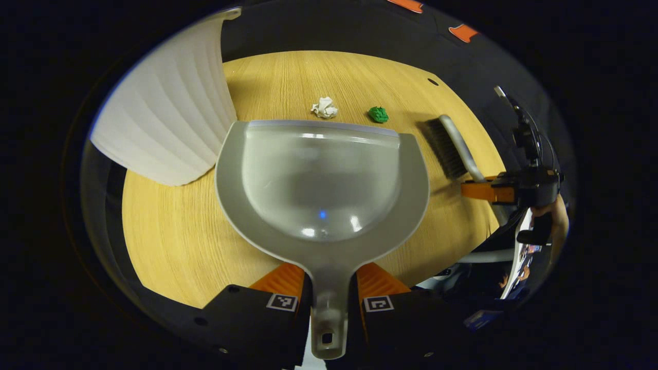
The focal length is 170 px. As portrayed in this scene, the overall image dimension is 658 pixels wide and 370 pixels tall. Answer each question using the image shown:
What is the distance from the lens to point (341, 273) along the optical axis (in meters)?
0.10

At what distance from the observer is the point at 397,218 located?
145mm

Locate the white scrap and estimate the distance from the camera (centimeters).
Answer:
(324,107), 23.6 centimeters

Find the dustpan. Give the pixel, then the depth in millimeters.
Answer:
(322, 180), 164 millimeters

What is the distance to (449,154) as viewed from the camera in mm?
272

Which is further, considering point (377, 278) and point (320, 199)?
point (320, 199)

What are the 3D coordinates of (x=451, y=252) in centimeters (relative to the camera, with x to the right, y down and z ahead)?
(23.0, 13.8, 22.1)

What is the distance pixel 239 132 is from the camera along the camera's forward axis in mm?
153

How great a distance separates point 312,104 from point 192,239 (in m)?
0.33

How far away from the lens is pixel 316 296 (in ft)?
0.29

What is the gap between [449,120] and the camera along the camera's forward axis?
0.23 m

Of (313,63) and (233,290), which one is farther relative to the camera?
(313,63)

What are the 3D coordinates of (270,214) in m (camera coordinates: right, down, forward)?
(-0.055, 0.029, 0.149)

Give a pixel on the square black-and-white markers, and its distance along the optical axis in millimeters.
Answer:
[281,302], 62 millimeters

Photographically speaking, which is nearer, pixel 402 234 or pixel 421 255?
pixel 402 234

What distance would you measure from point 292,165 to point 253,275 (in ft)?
0.54

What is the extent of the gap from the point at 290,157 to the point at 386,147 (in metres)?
0.11

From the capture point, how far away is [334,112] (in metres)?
0.24

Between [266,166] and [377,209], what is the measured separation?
0.12m

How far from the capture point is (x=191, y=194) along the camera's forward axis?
0.603ft
